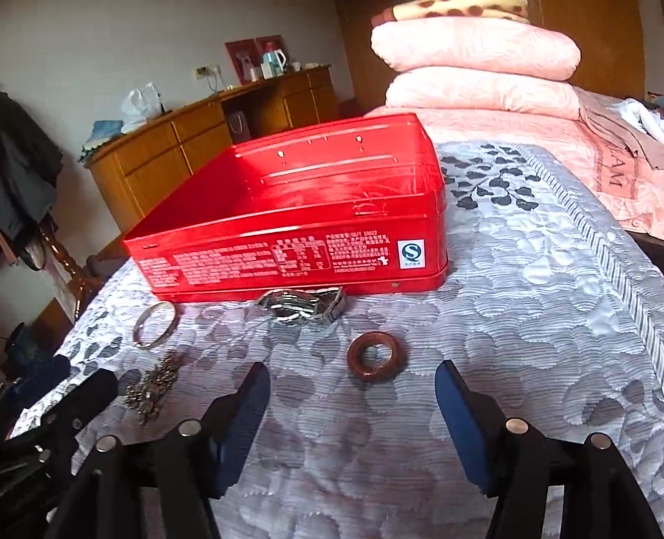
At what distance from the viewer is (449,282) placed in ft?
0.627

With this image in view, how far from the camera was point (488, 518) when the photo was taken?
0.261 feet

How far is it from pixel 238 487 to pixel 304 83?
277.0 centimetres

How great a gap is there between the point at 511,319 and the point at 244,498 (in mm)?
169

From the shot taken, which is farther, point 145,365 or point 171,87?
point 171,87

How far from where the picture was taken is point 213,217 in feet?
1.124

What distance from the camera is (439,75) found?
77.5 cm

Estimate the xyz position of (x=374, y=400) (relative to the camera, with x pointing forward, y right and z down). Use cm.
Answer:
(14.0, 2.0, 6.4)

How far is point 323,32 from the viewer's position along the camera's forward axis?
3019 millimetres

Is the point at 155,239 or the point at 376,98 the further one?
the point at 376,98

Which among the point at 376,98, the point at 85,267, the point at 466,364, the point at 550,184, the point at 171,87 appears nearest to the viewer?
the point at 466,364

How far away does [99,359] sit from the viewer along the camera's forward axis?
0.684ft

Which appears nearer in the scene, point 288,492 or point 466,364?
point 288,492

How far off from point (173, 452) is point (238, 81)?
2845mm

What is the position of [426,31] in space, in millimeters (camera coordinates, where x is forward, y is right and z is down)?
(696, 267, -724)

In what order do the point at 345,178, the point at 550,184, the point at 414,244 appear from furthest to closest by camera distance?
the point at 345,178 > the point at 550,184 > the point at 414,244

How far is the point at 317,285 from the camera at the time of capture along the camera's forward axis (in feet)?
0.657

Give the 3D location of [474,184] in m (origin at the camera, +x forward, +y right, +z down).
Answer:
(0.289, 0.146, -0.090)

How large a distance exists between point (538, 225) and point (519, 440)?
21.4 cm

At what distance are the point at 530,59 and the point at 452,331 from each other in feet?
2.988

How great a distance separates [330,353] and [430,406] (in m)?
0.064

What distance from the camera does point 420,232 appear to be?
6.50 inches

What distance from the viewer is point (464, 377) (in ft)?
0.445
